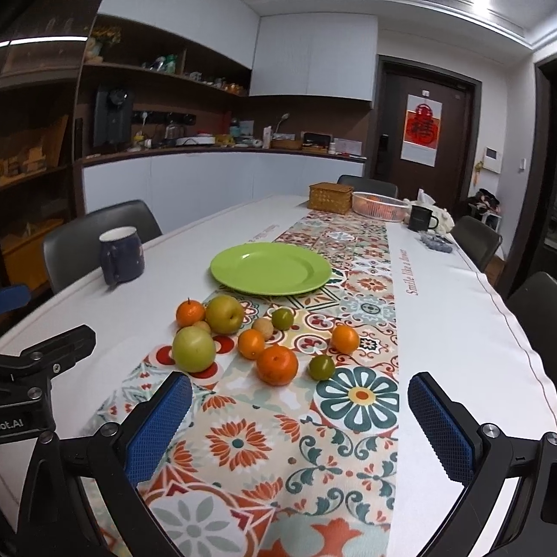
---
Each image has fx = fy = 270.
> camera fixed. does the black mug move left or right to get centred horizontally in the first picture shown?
right
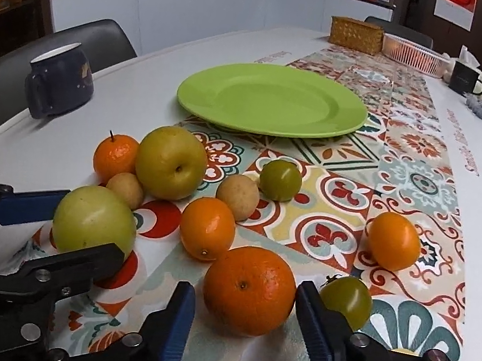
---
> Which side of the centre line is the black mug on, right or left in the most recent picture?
left
